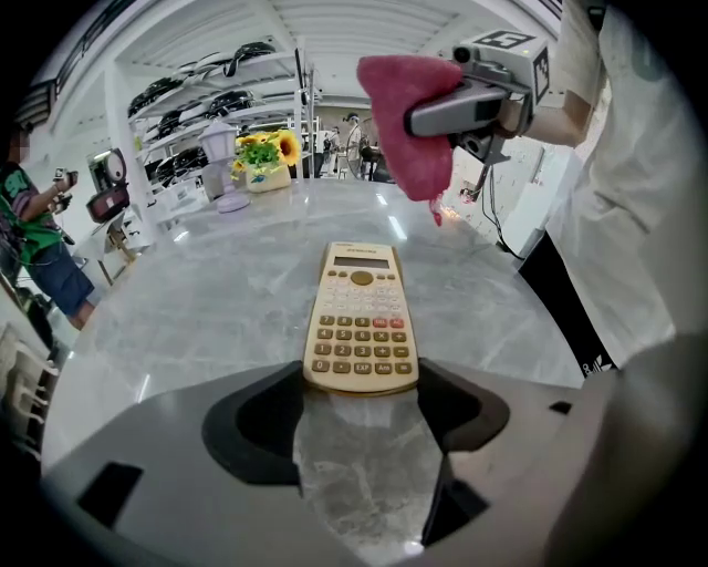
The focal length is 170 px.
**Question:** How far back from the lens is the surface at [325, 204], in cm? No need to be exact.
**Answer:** Approximately 32 centimetres

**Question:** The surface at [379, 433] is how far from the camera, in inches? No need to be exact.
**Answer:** Approximately 3 inches

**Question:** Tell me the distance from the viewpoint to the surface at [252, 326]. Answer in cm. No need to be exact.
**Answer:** Approximately 12 centimetres

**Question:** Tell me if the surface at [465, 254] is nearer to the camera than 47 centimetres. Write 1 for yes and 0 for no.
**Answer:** 1

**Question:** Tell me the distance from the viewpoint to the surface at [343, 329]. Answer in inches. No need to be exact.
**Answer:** Approximately 4 inches

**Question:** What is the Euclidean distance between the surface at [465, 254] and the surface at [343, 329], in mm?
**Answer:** Approximately 229 millimetres

